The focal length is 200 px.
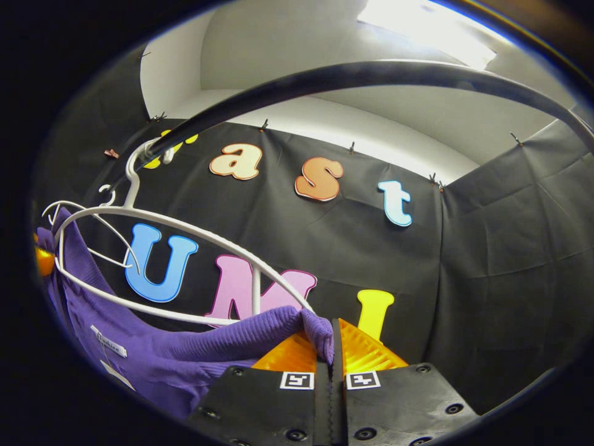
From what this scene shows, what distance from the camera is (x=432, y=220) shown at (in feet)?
2.858

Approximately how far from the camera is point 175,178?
718mm

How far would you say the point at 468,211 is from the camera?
748 millimetres

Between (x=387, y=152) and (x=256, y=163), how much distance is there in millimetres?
1090

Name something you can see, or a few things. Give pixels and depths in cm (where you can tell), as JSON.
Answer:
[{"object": "black rail", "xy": [363, 78], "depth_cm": 6.0}, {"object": "white hanger", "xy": [178, 220]}]

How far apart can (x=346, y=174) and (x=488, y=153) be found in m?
2.284

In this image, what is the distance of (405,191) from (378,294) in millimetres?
621

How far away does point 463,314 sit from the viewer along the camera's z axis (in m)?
0.538

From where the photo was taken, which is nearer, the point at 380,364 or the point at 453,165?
the point at 380,364

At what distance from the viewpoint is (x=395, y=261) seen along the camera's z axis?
73.7 centimetres

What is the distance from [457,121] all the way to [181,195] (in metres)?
2.430

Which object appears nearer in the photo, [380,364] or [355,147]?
[380,364]

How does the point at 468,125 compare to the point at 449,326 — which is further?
the point at 468,125

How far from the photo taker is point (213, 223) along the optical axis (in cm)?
67.9

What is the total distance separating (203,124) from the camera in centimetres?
10.4

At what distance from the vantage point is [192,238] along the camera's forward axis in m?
0.640

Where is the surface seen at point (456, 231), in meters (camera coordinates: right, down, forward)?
(0.815, 0.048, 0.780)

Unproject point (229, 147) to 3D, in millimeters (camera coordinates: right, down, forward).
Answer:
(-328, -398, 835)
